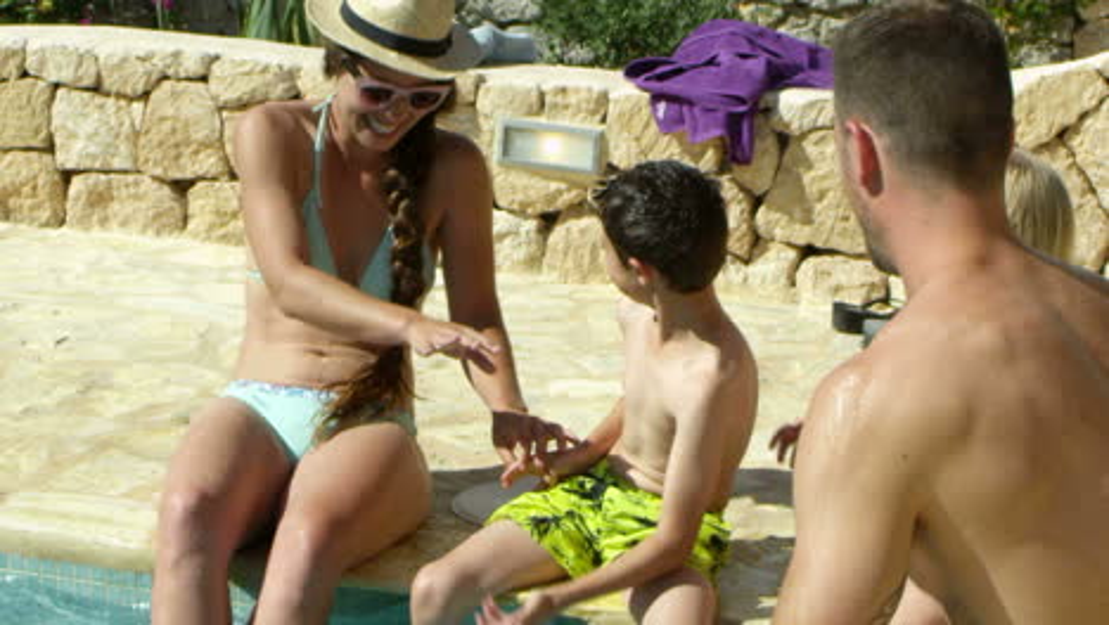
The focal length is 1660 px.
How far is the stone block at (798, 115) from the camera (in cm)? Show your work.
Opposite edges: (772, 112), (833, 112)
Physical size ≈ 24.9 cm
Size in pixels = 833 - 772 = 61 px
Distance from the camera = focal length · physical size / size in pixels = 1660 · 24.9 / 61 = 677.6 cm
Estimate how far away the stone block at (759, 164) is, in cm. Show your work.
Opposite edges: (775, 130), (744, 189)
Physical size ≈ 27.5 cm
Size in pixels = √((775 - 744)² + (189 - 130)²) = 67 px
Distance from the camera = focal length · physical size / size in pixels = 1660 · 27.5 / 67 = 681.3 cm
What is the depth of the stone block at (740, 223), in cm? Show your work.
Opposite edges: (732, 180), (743, 261)
Physical size ≈ 34.8 cm
Size in pixels = √((743 - 732)² + (261 - 180)²) = 82 px
Distance from the camera = focal length · physical size / size in pixels = 1660 · 34.8 / 82 = 704.5 cm
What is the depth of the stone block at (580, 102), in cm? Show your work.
Opposite edges: (543, 100), (608, 106)
Physical size ≈ 27.5 cm
Size in pixels = √((608 - 543)² + (106 - 100)²) = 65 px
Distance from the camera = focal length · physical size / size in pixels = 1660 · 27.5 / 65 = 702.3 cm
